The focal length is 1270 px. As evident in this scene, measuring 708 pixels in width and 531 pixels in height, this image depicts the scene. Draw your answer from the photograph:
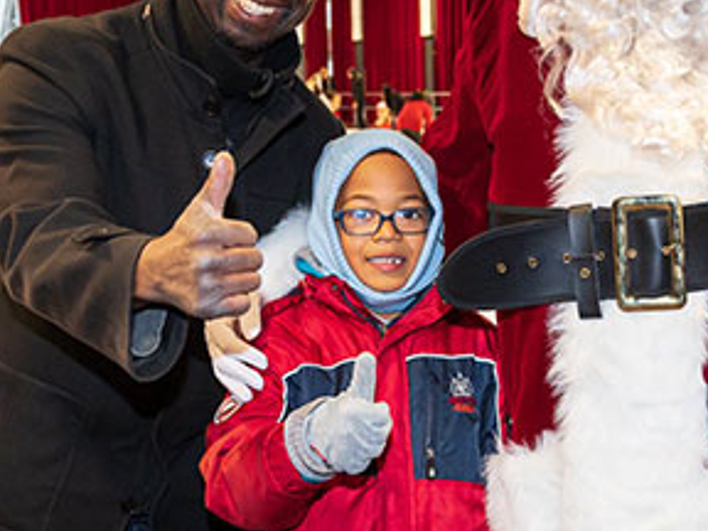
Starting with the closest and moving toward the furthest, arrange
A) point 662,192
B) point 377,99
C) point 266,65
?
1. point 662,192
2. point 266,65
3. point 377,99

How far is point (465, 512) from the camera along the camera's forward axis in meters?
1.58

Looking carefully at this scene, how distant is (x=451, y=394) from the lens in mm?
1599

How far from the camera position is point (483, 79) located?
1647 millimetres

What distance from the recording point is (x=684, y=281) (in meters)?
1.37

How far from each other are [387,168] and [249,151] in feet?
0.61

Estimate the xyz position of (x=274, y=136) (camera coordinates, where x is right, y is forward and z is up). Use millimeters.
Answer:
(-100, 1674, 167)

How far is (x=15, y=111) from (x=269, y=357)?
408 mm

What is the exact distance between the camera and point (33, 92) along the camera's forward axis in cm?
156

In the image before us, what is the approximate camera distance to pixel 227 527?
1.68 metres

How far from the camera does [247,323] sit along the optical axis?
1.72 meters

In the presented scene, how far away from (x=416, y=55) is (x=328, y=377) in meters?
23.6

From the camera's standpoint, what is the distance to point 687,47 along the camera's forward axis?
148cm

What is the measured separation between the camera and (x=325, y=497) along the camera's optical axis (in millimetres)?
1597

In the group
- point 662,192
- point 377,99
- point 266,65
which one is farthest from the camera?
point 377,99

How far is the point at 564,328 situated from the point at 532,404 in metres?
0.10

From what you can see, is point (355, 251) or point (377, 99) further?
point (377, 99)

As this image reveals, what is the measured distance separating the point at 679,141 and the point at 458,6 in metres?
22.1

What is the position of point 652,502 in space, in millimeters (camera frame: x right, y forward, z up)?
(327, 1367, -261)

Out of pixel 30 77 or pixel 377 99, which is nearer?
pixel 30 77

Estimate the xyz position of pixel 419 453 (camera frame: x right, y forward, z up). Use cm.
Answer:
(8, 159, -23)

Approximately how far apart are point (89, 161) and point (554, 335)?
58 centimetres
